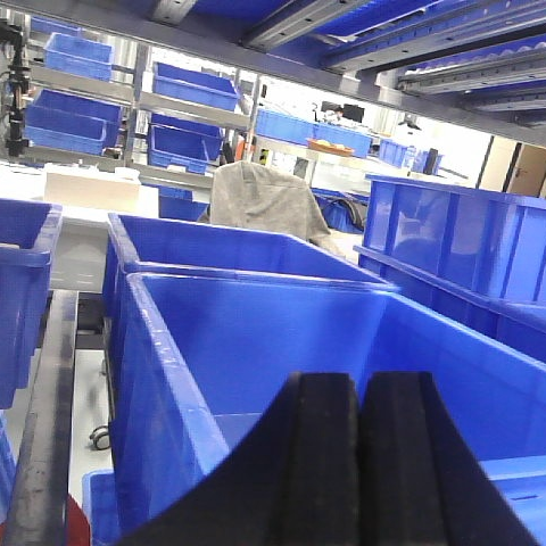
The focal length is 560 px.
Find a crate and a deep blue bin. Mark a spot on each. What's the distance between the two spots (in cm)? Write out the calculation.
Crate: pixel (29, 224), depth ≈ 88.4 cm
Deep blue bin: pixel (502, 245), depth ≈ 78.8 cm
Gap in the image plane ≈ 71.4 cm
Depth gap = 88.4 - 78.8 = 9.6 cm
Straight-line distance = √(gap in the image plane² + depth gap²) = √(71.4² + 9.6²) = 72.0 cm
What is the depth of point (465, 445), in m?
0.092
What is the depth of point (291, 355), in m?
0.667
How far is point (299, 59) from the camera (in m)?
0.969
